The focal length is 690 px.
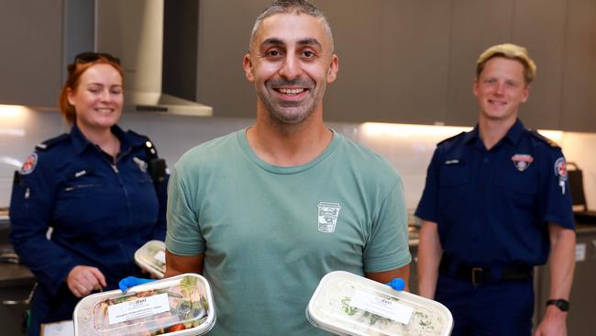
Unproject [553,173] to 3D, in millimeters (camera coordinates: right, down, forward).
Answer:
(865, 17, 2334)

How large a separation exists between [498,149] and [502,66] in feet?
0.95

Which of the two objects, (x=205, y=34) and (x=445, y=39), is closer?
(x=205, y=34)

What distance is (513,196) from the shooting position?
2340mm

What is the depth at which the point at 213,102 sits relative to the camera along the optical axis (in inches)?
128

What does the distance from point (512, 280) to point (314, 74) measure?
1345 millimetres

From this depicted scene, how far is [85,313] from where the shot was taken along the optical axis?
115 centimetres

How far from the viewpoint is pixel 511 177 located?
236 cm

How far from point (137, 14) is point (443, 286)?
1774 mm

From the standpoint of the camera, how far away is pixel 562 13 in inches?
175

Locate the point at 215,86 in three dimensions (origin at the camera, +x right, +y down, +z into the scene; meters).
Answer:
(-0.39, -0.38, 3.25)

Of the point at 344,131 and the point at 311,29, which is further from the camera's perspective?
the point at 344,131

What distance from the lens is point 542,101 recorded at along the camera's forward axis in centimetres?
437

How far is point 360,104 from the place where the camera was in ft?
12.2

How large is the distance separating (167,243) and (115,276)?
0.88 m

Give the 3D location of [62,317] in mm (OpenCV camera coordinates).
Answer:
(-750, 475, 2197)

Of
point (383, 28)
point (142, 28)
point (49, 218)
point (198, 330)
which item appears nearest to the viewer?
point (198, 330)

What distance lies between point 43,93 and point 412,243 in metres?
1.90

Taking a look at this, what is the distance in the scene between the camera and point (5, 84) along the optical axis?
2.76 m

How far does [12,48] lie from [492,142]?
1.90 metres

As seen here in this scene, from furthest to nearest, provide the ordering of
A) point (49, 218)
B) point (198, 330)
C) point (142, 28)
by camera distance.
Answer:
point (142, 28), point (49, 218), point (198, 330)

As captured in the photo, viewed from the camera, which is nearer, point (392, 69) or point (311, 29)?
point (311, 29)

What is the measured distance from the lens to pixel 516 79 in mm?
2402
